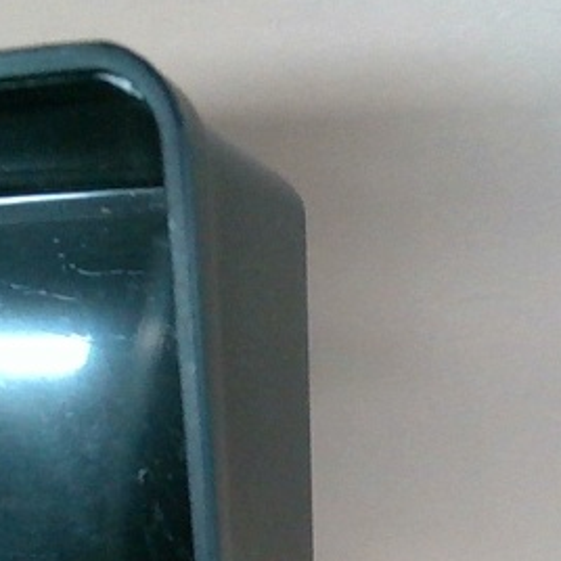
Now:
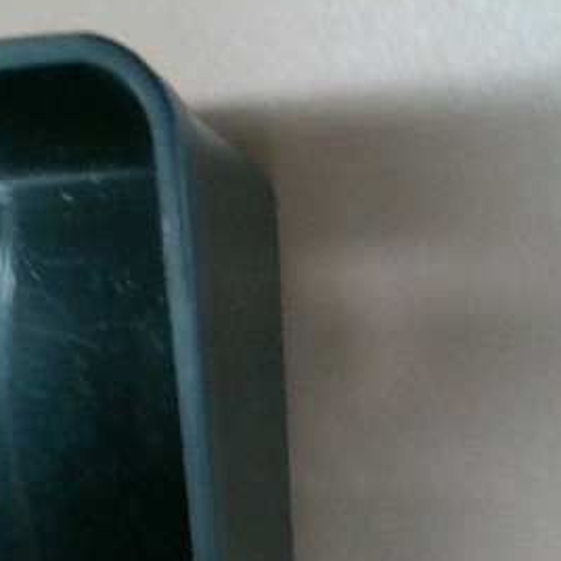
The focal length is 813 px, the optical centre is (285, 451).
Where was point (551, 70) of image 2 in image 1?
out of view
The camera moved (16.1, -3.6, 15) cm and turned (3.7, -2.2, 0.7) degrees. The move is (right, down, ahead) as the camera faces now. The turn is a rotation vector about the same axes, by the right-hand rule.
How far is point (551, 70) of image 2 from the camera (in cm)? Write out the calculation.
Same point in image 1: out of view, so can't triangulate
Depth ~ 18.0 cm
